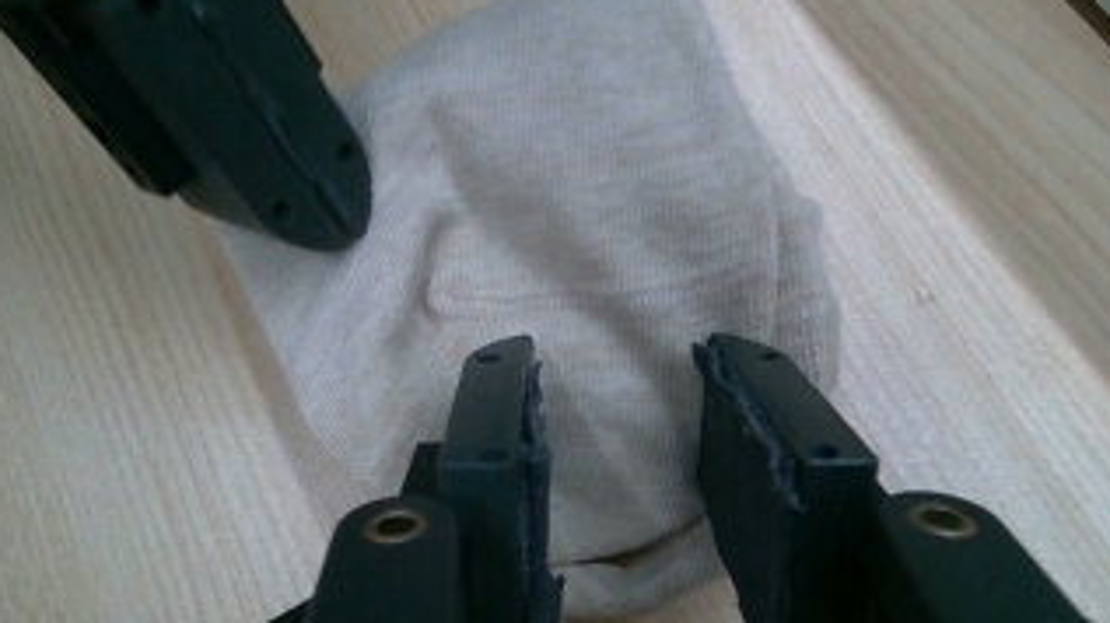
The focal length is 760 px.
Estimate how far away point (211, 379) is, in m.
0.125
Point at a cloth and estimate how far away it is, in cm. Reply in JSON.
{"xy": [597, 222], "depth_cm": 9.1}
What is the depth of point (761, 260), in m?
0.091
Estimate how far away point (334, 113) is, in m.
0.098
